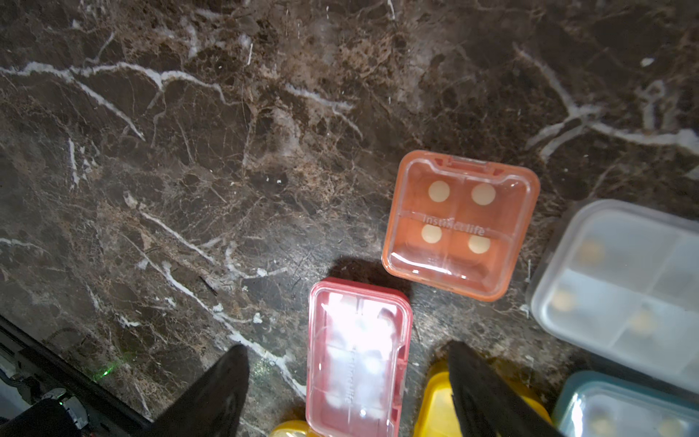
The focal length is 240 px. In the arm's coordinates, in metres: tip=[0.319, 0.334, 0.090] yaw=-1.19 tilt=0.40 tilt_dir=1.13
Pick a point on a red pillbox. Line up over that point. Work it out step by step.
Red pillbox: pixel (357, 355)
Where the gripper would land: (378, 283)
Offset right in the image ≈ -0.011 m
Offset up in the image ≈ -0.047 m
Image right, in the arm's axes = (cos(yaw), sin(yaw)) = (cos(-1.19), sin(-1.19)) = (0.372, -0.928)
Image up, in the arm's axes = (-sin(yaw), cos(yaw)) = (0.928, 0.372)
Move = offset right × image right + offset up × image up = -0.011 × (0.372, -0.928) + (-0.047) × (0.928, 0.372) = (-0.048, -0.007) m
Target = tip + move = (0.319, 0.334) + (-0.048, -0.007) = (0.271, 0.327) m
Length of the move = √((-0.048)² + (-0.007)²) = 0.049 m
Lined up to begin with (within 0.02 m)? 0.049 ≥ 0.02, so no
